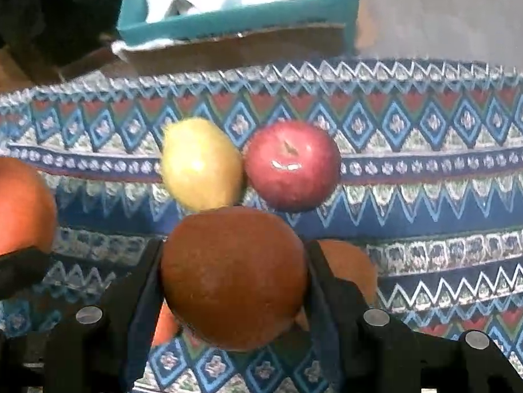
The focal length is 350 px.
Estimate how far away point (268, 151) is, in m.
0.25
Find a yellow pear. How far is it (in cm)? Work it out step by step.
Pixel: (200, 161)
Endpoints: (161, 169), (241, 157)
Span in pixels = √((241 − 161)² + (169 − 157)²) = 81 px
Actual span ≈ 6.1 cm
Distance = focal length × actual span / span in pixels = 350 × 6.1 / 81 = 26.4 cm
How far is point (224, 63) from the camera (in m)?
0.53
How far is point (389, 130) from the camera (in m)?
0.30
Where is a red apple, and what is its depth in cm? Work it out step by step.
Pixel: (292, 164)
Endpoints: (244, 166), (340, 166)
Span in pixels = 340 − 244 = 96 px
Actual span ≈ 7.1 cm
Distance = focal length × actual span / span in pixels = 350 × 7.1 / 96 = 25.9 cm
